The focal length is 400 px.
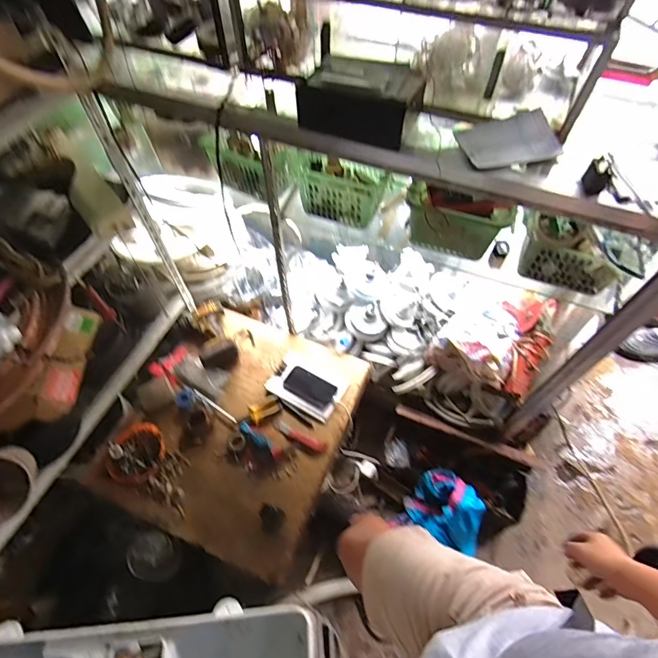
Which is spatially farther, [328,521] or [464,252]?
[328,521]

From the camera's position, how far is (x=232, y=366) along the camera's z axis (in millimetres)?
1271

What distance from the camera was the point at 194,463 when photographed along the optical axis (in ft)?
3.663

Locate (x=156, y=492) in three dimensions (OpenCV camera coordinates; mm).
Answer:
(-458, 434, 1064)

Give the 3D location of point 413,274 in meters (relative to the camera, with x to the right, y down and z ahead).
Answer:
(0.289, -0.185, 1.368)

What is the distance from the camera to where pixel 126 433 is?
1.109 meters

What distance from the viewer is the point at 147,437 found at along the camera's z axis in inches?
43.32

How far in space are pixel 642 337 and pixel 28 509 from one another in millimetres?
2231

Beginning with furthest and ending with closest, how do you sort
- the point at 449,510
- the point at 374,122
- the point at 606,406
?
1. the point at 606,406
2. the point at 449,510
3. the point at 374,122

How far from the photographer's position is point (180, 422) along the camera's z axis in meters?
1.185

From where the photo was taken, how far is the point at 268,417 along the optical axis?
1.173m

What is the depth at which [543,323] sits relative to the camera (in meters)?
1.177

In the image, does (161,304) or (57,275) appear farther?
(161,304)

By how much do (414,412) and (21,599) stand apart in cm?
120.5

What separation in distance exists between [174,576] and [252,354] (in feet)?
2.147

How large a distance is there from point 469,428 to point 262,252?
952mm

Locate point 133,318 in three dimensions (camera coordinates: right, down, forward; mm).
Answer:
(-594, -31, 1220)

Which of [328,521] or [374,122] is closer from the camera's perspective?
[374,122]

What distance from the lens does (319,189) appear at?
87.9cm

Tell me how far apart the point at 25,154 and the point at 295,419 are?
96.9 cm

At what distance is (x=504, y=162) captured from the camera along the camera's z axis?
0.627 metres

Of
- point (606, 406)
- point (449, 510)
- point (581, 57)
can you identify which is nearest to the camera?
point (581, 57)

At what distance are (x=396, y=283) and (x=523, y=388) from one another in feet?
1.713
